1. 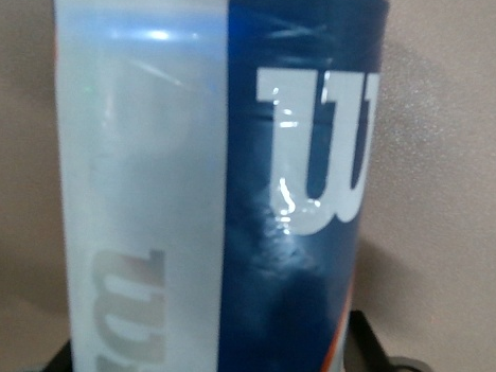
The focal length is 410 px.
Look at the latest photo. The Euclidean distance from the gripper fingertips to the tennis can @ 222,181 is 3.9 inches.
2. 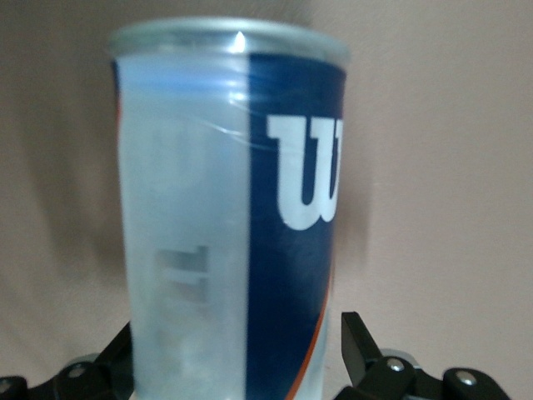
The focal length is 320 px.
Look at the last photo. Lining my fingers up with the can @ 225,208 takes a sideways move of 0.1 inches to the left.
